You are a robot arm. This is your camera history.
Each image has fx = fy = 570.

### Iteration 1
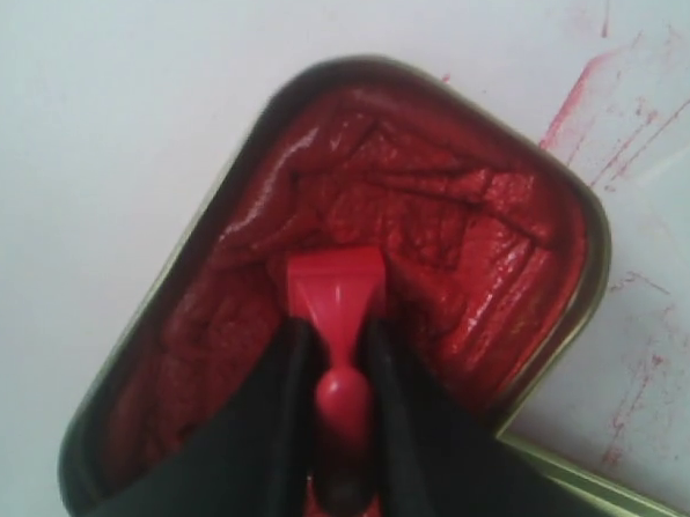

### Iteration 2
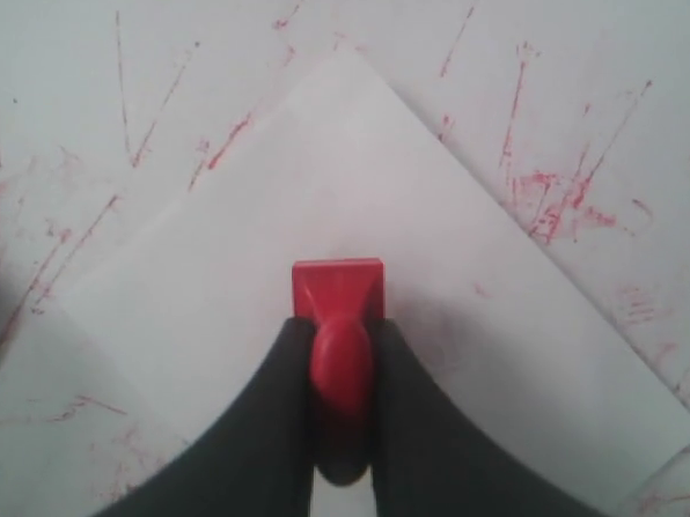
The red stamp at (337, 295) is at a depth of 12 cm.
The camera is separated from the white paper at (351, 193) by 16 cm.
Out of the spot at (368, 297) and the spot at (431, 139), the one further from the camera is the spot at (431, 139).
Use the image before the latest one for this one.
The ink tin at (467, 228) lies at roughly 13 cm from the camera.
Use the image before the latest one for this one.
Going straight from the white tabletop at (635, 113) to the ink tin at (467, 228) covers 7 cm.
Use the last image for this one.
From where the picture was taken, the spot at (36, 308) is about 16 cm away.
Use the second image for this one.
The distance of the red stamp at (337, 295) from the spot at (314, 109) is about 7 cm.
